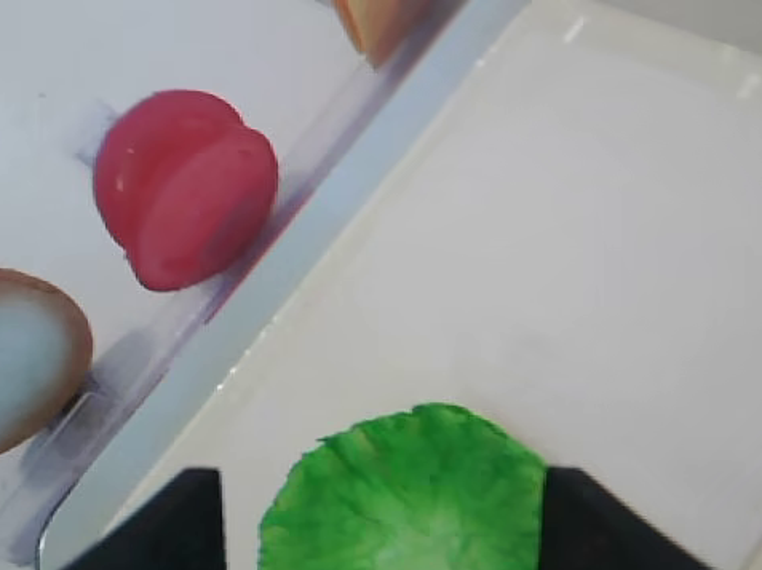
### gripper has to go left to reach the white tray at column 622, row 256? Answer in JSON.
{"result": false}

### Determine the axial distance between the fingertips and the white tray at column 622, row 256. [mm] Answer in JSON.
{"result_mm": 197}

